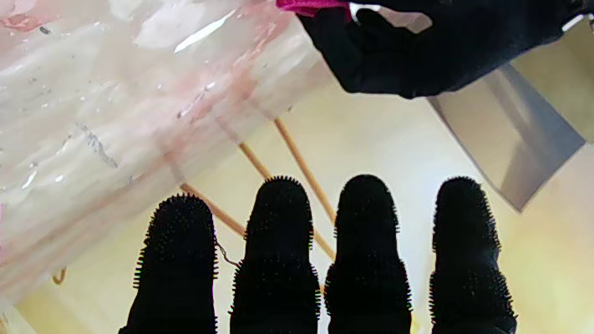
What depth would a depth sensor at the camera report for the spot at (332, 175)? 0.713 metres
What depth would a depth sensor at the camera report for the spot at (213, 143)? 0.554 metres
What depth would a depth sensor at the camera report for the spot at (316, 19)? 0.273 metres
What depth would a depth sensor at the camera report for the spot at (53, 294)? 0.594 metres
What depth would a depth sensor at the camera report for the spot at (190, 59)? 0.310 metres
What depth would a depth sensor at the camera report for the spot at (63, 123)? 0.275 metres
